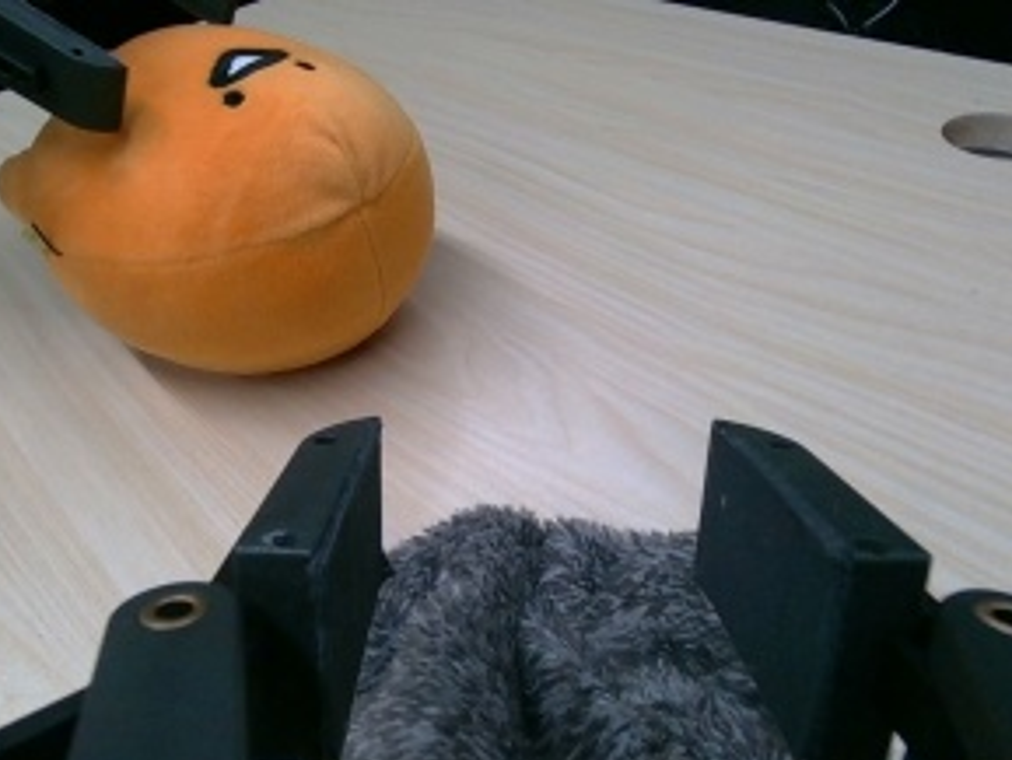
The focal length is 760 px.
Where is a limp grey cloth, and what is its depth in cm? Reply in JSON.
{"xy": [558, 719], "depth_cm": 12.8}
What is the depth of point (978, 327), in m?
0.26
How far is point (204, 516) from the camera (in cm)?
23.5
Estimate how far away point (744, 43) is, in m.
0.47
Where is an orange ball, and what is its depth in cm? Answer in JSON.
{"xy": [229, 218], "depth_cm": 21.4}
